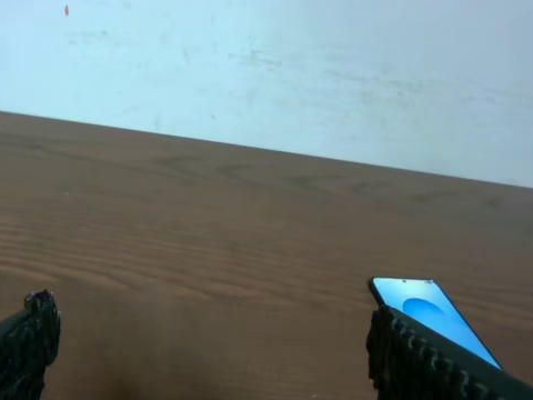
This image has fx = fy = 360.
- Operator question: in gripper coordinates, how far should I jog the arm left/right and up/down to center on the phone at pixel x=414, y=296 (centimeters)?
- Go 19.9 cm right and 16.9 cm down.
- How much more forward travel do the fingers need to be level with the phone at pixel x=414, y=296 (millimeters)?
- 206 mm in the pointing direction.
